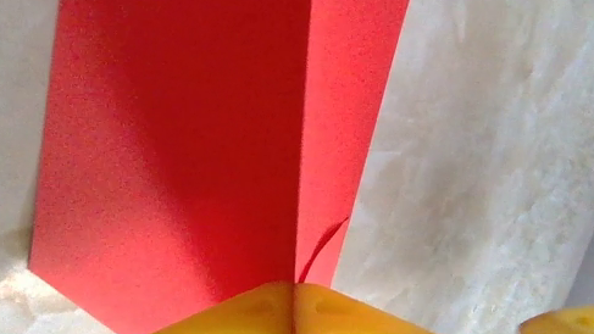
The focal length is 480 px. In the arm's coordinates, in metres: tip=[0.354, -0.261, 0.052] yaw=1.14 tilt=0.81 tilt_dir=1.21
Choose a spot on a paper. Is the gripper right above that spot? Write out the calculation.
Paper: at (188, 67)
Spot straight below the gripper: (202, 242)
Error right in the picture ~ 0.000 m
Error up in the picture ~ 0.042 m
Picture right, in the arm's axes = (cos(yaw), sin(yaw)) = (cos(1.14), sin(1.14)) = (0.418, 0.909)
Picture up, in the arm's axes = (-sin(yaw), cos(yaw)) = (-0.909, 0.418)
Move = error right * picture right + error up * picture up = 0.000 * (0.418, 0.909) + 0.042 * (-0.909, 0.418) = (-0.038, 0.018) m
Target = tip + move = (0.354, -0.261) + (-0.038, 0.018) = (0.316, -0.243) m
Distance to move = sqrt((-0.038)**2 + 0.018**2) = 0.042 m
Lined up (within 0.02 m)? 0.042 >= 0.02, so no
